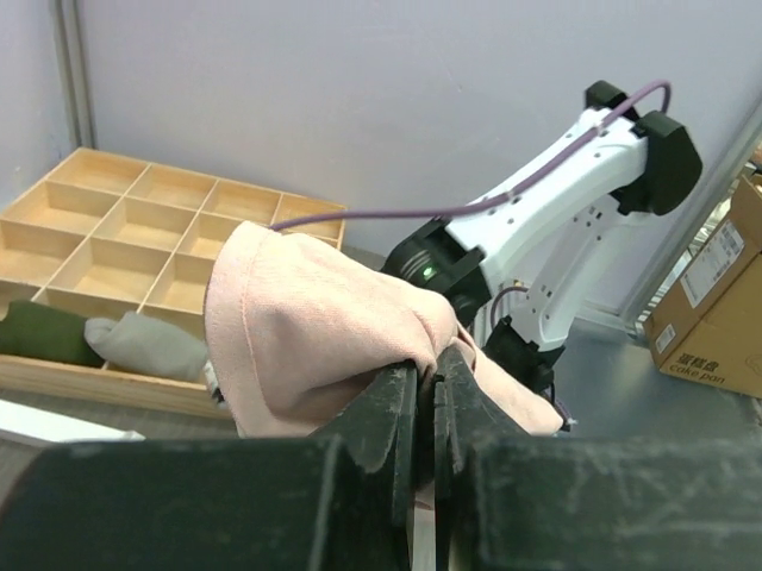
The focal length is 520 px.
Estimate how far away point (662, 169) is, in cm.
44.5
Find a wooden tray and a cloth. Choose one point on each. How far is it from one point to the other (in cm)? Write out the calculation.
Wooden tray: pixel (99, 249), depth ≈ 69.6 cm
Cloth: pixel (142, 344), depth ≈ 54.9 cm
Offset across the image ≈ 18.2 cm
Depth offset = 69.6 - 54.9 = 14.7 cm
Distance = sqrt(offset across the image^2 + depth offset^2) = sqrt(18.2^2 + 14.7^2) = 23.4 cm
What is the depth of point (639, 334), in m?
0.948
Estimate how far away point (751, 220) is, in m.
0.724
